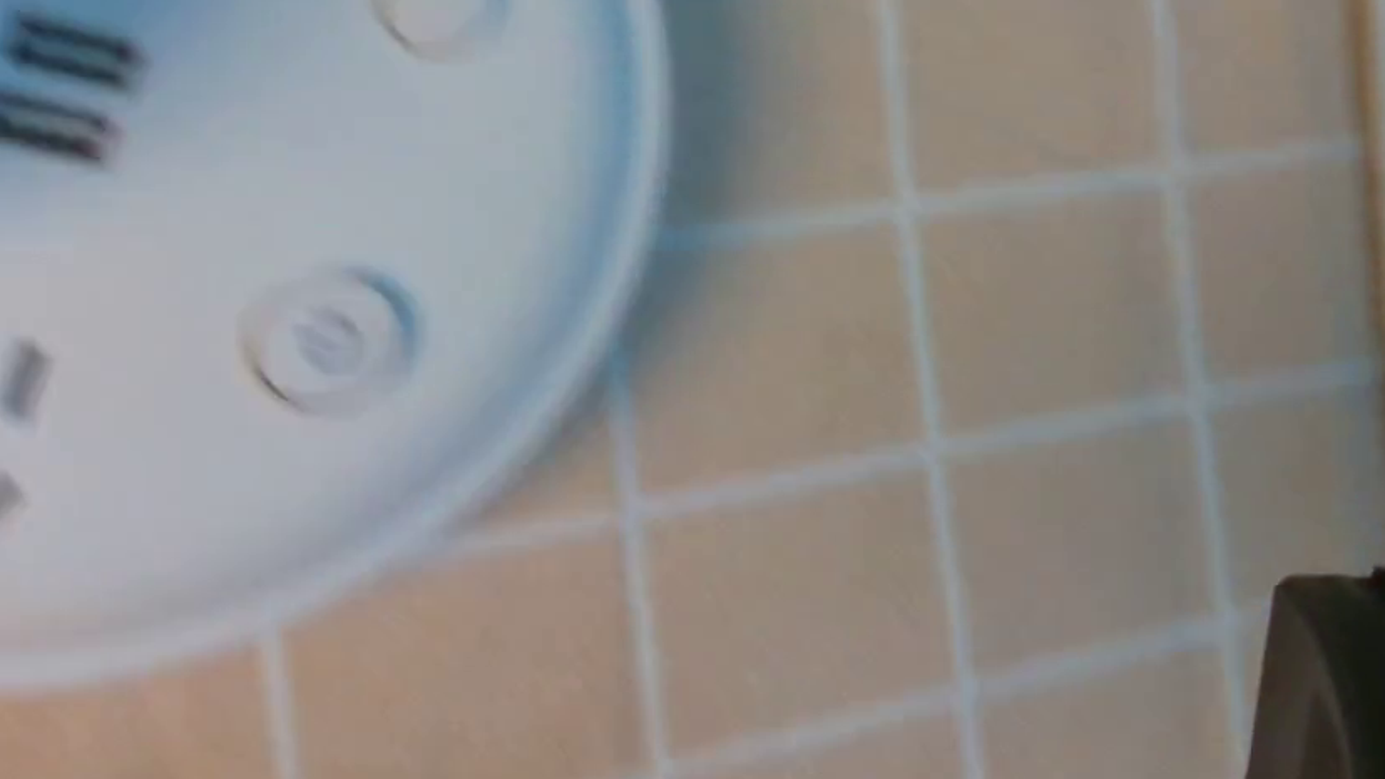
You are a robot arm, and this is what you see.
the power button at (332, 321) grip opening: 0.016 m.
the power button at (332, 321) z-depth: 0.157 m.
